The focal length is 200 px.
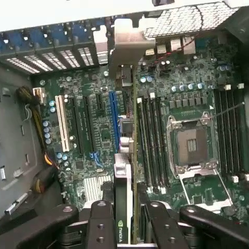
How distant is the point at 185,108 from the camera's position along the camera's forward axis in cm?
33.2

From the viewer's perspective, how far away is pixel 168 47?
0.311 meters

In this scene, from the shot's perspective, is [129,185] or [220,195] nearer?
[129,185]

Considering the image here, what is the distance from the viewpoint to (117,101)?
32.4 cm

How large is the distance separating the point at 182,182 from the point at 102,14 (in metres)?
0.269

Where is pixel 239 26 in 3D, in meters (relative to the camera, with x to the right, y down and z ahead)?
(0.141, -0.121, 0.259)

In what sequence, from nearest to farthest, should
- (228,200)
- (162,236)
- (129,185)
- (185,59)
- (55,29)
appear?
(162,236), (129,185), (55,29), (228,200), (185,59)

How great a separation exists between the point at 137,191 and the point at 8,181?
15.4cm

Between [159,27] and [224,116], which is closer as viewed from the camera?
[159,27]

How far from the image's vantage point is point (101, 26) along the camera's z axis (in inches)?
8.19

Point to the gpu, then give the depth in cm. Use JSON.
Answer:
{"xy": [123, 179], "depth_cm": 13.6}

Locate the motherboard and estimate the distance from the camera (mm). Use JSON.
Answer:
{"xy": [87, 129], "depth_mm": 323}

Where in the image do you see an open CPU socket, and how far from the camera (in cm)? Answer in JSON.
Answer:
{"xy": [191, 140], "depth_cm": 33.4}

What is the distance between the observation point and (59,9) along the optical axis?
167 mm

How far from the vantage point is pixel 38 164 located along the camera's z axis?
0.299m

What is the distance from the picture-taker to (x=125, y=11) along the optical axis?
0.171m

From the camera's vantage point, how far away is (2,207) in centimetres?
19.3

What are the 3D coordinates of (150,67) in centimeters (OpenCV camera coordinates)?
(4.0, -9.0, 32.3)

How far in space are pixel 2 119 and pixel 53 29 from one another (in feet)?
0.364

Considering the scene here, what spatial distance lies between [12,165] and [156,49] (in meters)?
0.253
